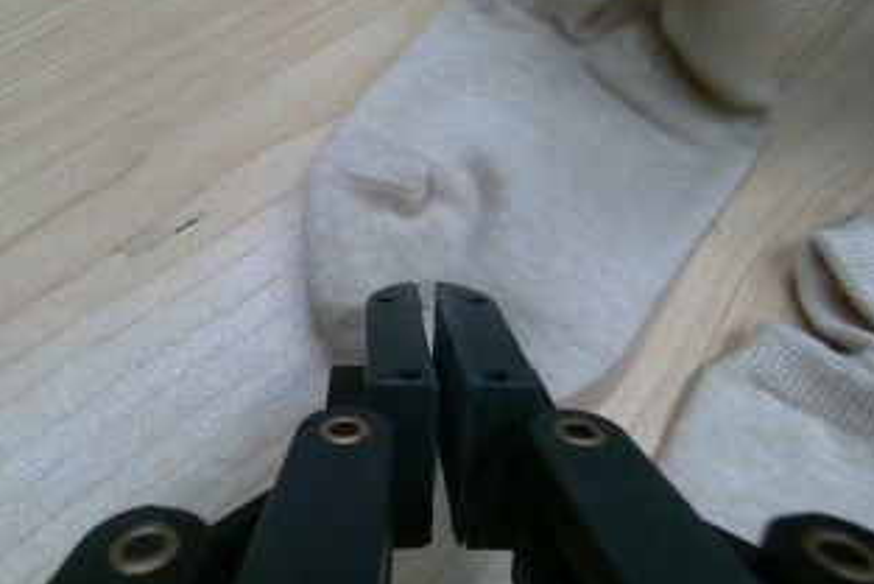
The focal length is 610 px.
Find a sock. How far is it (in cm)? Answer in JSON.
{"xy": [531, 166], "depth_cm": 12.5}
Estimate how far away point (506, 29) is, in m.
0.152
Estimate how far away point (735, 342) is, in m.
0.123
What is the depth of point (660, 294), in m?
0.125
